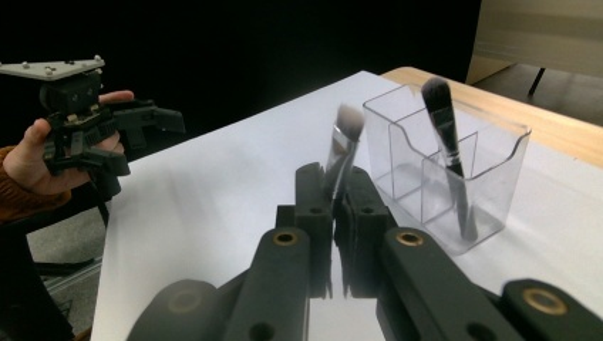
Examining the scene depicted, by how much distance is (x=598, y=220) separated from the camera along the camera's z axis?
257 millimetres

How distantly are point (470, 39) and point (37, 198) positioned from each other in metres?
1.416

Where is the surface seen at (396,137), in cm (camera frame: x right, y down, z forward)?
(8.2, -2.8, 26.7)

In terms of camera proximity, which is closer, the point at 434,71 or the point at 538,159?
the point at 538,159

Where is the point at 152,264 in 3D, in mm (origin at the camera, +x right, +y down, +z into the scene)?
(-160, 103, 333)

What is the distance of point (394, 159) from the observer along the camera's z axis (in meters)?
0.285

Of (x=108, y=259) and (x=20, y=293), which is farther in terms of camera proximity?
(x=20, y=293)

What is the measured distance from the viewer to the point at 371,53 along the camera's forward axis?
3.459 feet

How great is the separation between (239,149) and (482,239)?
34.8 cm

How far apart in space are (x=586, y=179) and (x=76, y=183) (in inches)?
22.10

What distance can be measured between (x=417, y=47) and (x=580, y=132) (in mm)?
859

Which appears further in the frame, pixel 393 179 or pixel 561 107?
pixel 561 107

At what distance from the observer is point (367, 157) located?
0.397m

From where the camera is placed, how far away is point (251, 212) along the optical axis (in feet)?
1.195

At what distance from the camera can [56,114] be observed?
0.324 m

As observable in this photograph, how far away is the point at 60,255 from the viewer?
1365mm

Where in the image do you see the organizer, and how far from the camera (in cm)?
(455, 162), 24.3 cm

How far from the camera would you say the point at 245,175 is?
426mm
